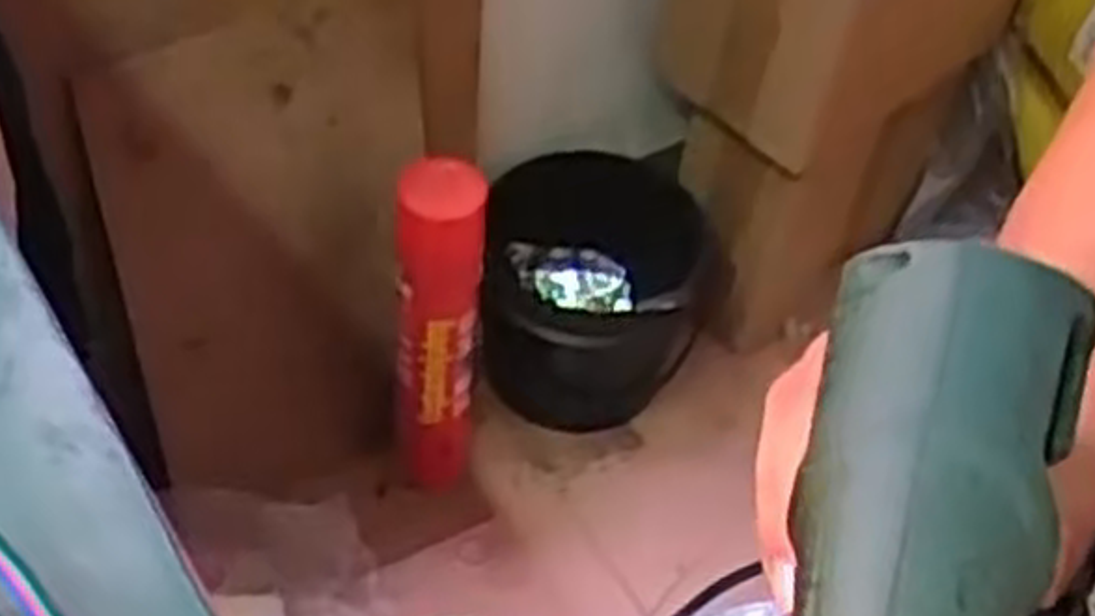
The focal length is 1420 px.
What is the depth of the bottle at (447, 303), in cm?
117.6
